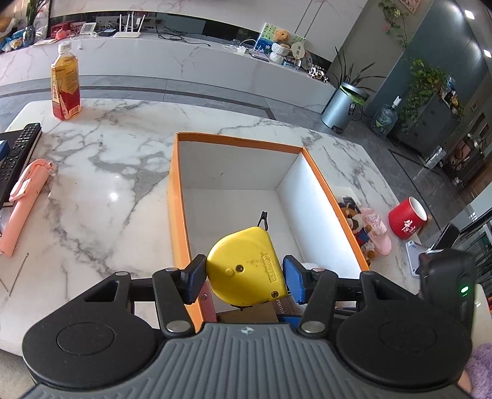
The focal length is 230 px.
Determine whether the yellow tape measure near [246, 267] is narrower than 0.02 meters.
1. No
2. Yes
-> 1.
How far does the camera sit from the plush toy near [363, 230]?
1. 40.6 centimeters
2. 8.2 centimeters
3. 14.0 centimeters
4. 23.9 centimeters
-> 1.
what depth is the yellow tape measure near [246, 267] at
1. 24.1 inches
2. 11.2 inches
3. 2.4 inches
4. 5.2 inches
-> 4.
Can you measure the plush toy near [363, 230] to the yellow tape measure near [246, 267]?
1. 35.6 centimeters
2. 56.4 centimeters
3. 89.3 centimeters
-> 1.
